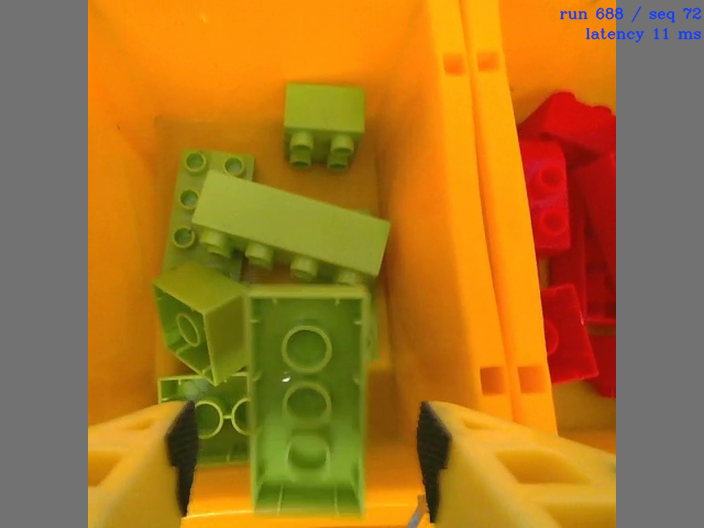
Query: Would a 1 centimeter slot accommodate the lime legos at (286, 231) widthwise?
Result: no
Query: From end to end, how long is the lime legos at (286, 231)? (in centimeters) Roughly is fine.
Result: roughly 6 centimeters
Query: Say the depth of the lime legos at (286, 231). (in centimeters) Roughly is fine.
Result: roughly 14 centimeters
